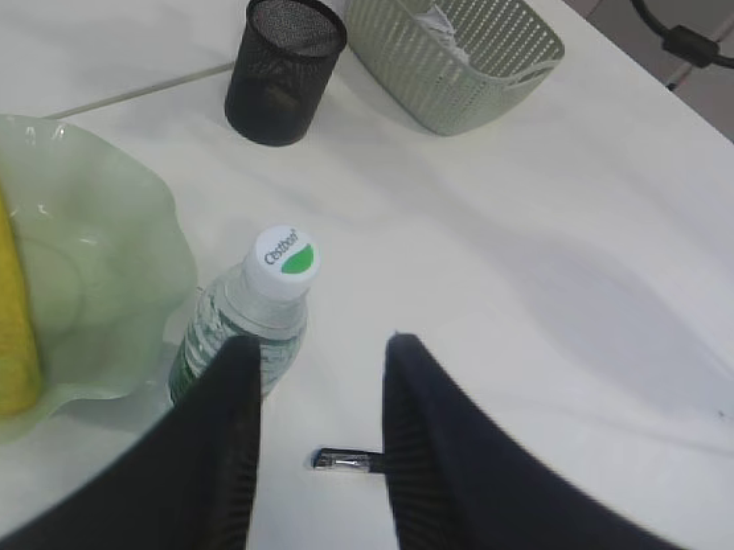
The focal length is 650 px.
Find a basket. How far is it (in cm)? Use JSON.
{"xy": [450, 94], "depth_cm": 60.9}
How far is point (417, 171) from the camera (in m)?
0.62
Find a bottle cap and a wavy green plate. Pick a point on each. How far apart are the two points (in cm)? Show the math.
Bottle cap: pixel (282, 259), depth ≈ 28.4 cm
Wavy green plate: pixel (109, 266), depth ≈ 44.7 cm
Gap in the image plane ≈ 12.7 cm
Depth gap = 44.7 - 28.4 = 16.3 cm
Straight-line distance = √(gap in the image plane² + depth gap²) = √(12.7² + 16.3²) = 20.7 cm
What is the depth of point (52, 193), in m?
0.45
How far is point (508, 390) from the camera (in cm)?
49.7
